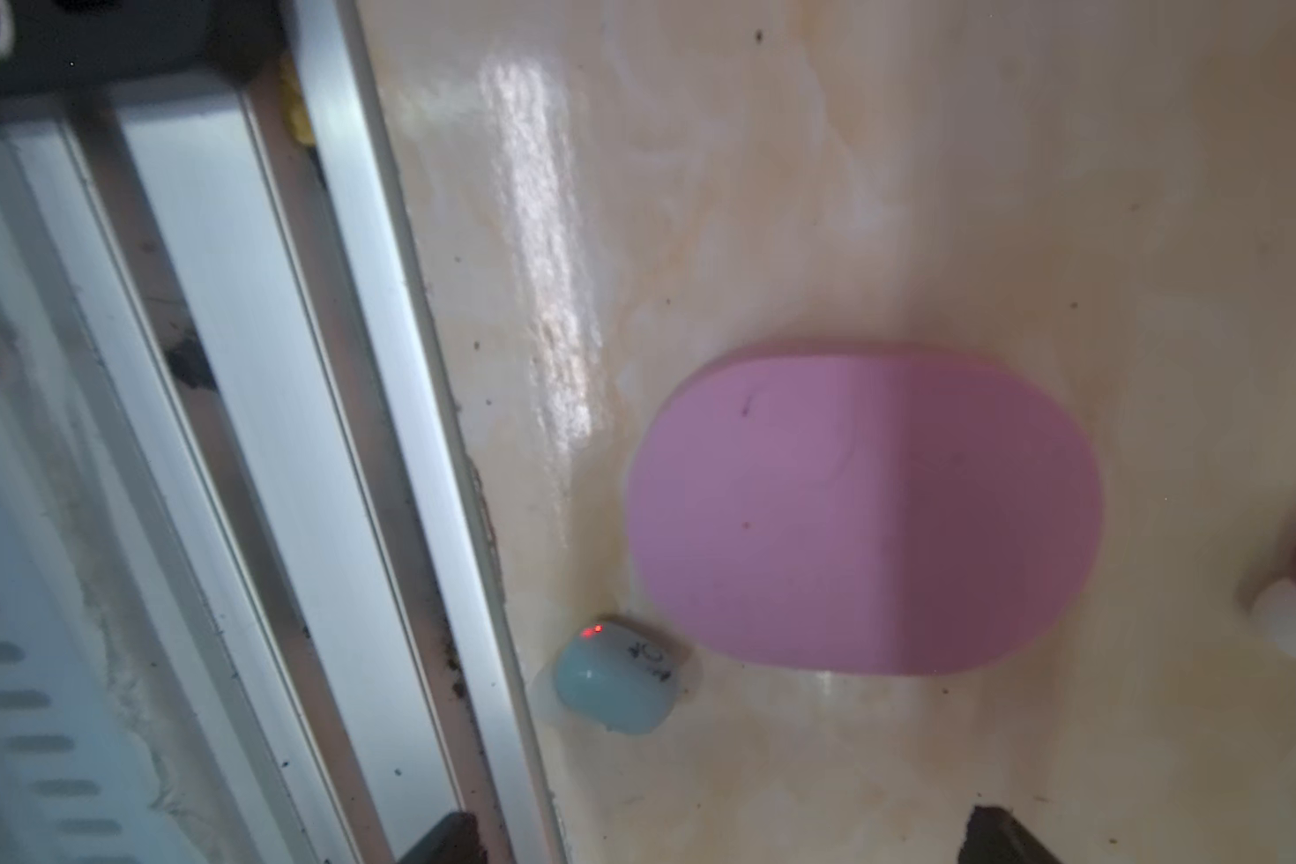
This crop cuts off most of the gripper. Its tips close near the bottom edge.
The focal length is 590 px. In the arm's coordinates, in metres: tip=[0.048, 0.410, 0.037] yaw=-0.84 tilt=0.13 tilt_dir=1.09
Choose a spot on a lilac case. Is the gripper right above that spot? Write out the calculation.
Lilac case: at (865, 510)
Spot straight below the gripper: (727, 739)
Error right in the picture ≈ 0.018 m
Error up in the picture ≈ 0.055 m
Picture right, in the arm's axes = (cos(yaw), sin(yaw)) = (cos(-0.84), sin(-0.84)) = (0.667, -0.745)
Picture up, in the arm's axes = (-sin(yaw), cos(yaw)) = (0.745, 0.667)
Move = error right * picture right + error up * picture up = 0.018 * (0.667, -0.745) + 0.055 * (0.745, 0.667) = (0.053, 0.023) m
New position = tip + move = (0.048, 0.410) + (0.053, 0.023) = (0.101, 0.433) m
Length of the move = sqrt(0.053^2 + 0.023^2) = 0.058 m
Lined up (within 0.02 m)? 0.058 >= 0.02, so no
